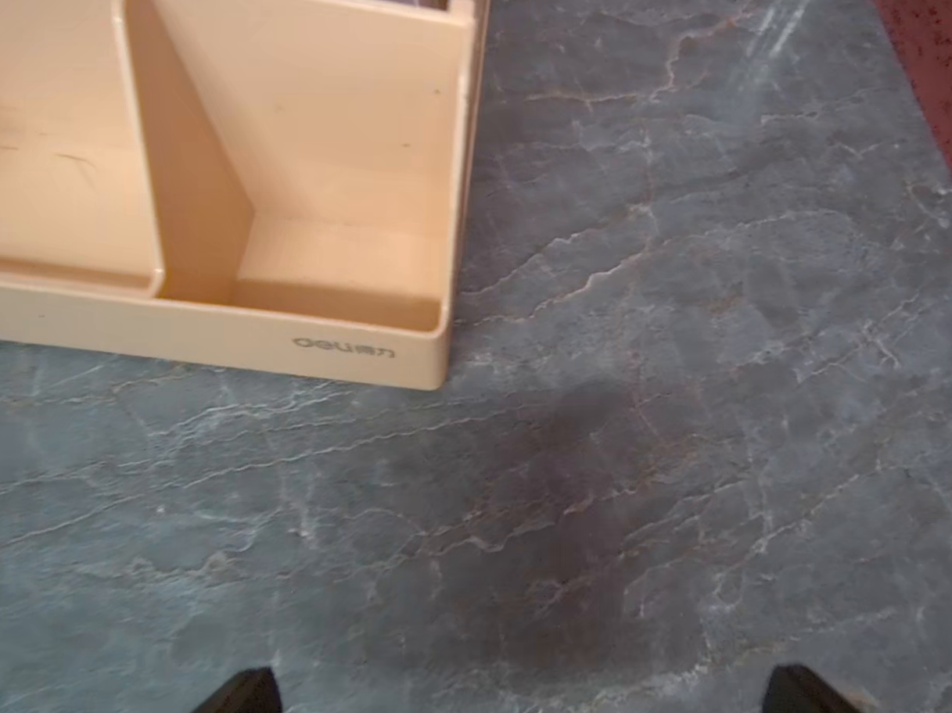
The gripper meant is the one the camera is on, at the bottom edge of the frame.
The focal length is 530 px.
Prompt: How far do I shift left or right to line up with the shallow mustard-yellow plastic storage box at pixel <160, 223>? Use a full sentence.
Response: For the fingers to line up with the shallow mustard-yellow plastic storage box at pixel <160, 223>, the hand should shift 100 millimetres left.

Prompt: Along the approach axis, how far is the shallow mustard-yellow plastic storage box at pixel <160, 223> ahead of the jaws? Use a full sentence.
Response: In the gripper's forward direction, the gap from the tips to the shallow mustard-yellow plastic storage box at pixel <160, 223> measures 89 millimetres.

